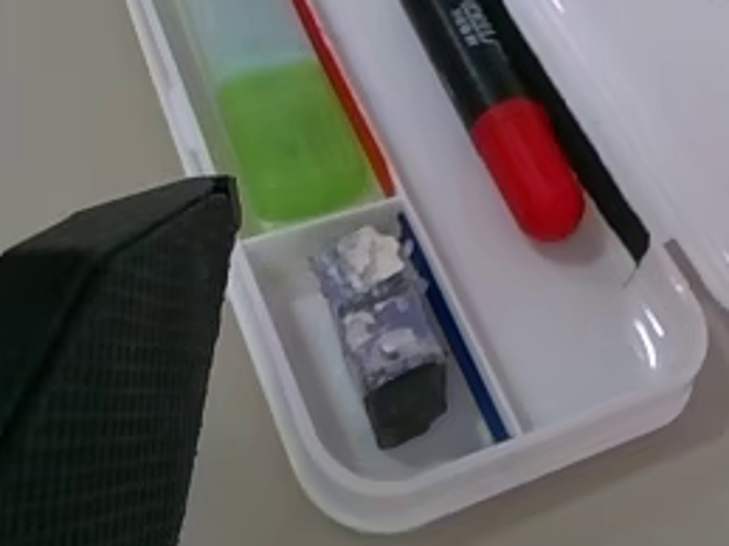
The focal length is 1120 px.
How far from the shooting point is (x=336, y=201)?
24.2cm

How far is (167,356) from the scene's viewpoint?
89mm

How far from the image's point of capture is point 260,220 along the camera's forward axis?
240 mm

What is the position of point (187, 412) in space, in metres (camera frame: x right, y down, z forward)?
(-0.014, 0.011, 0.093)

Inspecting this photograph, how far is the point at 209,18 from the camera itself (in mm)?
271

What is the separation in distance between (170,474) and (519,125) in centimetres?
17.1

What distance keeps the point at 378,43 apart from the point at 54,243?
8.23 inches

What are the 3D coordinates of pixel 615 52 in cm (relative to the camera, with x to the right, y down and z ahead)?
(5.8, -5.1, 25.0)

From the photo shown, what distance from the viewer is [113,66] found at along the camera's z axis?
27.5 centimetres

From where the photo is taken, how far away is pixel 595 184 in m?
0.25

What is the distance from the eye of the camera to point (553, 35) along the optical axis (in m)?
0.26

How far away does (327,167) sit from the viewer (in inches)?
9.70

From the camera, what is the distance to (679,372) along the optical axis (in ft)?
0.72

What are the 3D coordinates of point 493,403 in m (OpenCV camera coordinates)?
(0.026, 0.025, 0.222)

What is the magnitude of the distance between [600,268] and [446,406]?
0.159 ft

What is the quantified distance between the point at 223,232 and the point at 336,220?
13.7 centimetres

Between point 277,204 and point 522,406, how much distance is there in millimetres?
66
